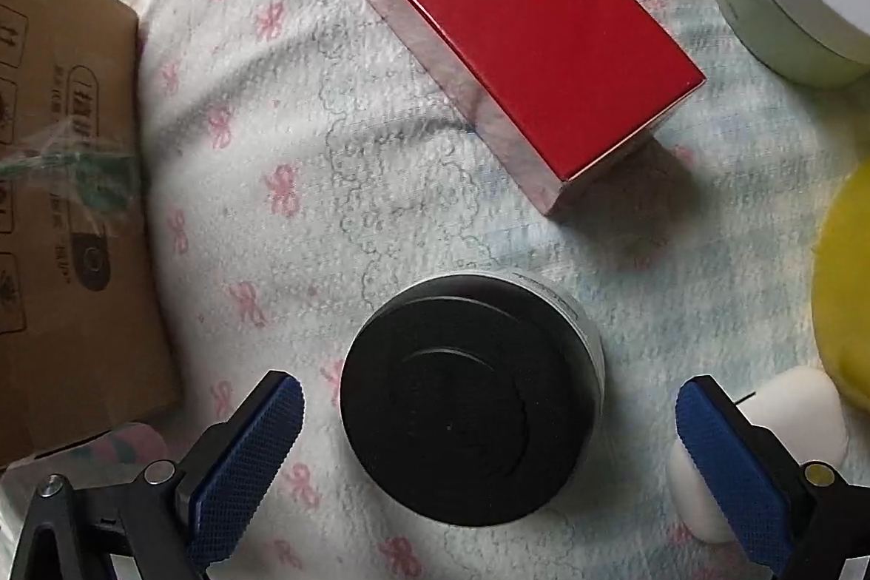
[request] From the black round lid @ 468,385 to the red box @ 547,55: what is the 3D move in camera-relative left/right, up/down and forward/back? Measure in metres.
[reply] right by 0.02 meters, up by 0.07 meters and back by 0.01 meters
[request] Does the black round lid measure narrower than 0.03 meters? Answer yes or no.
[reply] no
